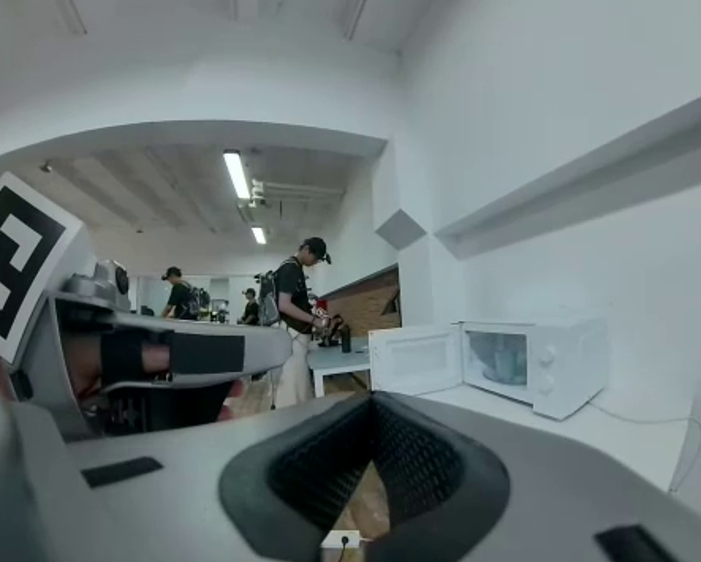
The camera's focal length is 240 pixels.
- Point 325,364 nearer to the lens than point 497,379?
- no
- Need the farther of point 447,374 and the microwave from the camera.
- point 447,374
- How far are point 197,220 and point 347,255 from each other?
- roughly 13.2 feet
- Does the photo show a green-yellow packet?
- no
